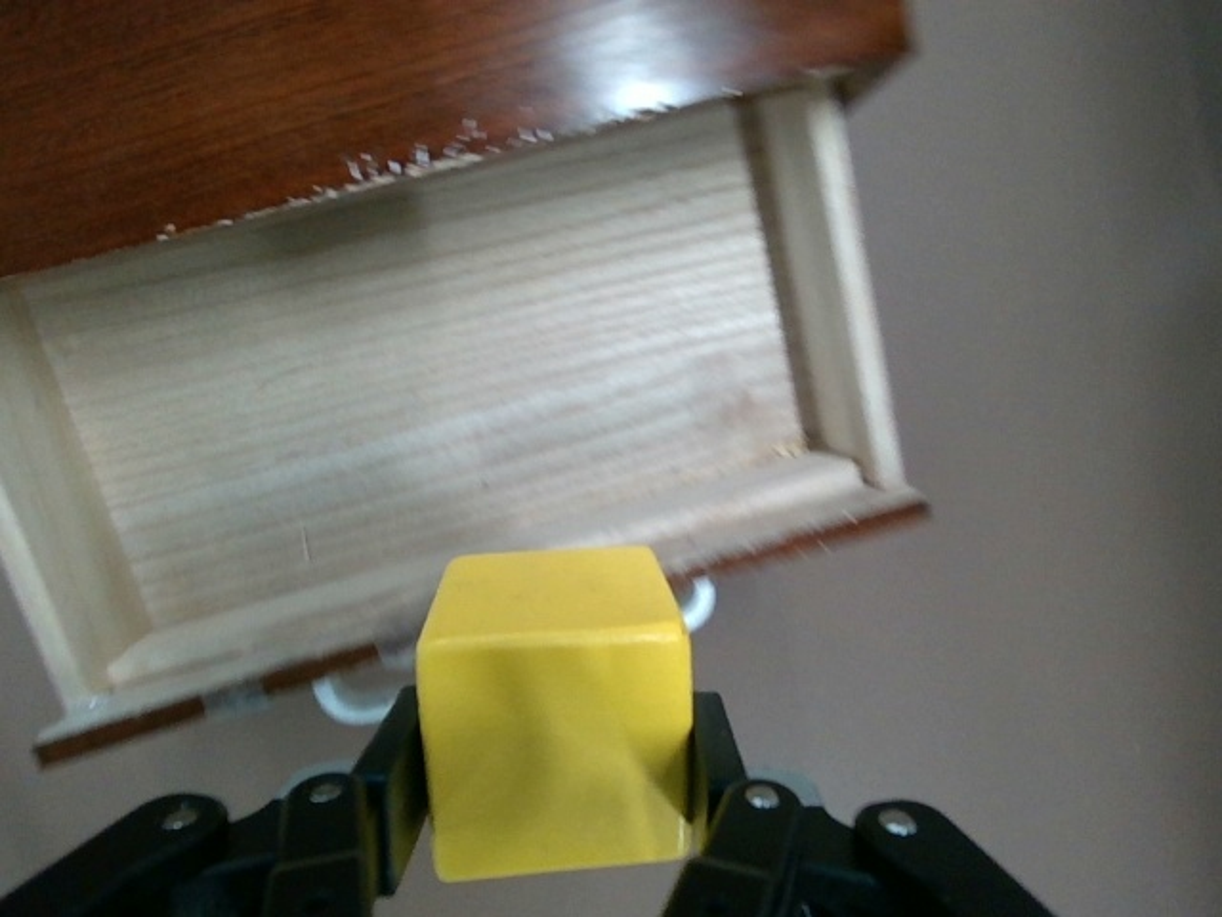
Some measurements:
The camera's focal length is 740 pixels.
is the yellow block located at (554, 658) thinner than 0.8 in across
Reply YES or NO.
NO
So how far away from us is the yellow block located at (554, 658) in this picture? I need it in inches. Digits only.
5.4
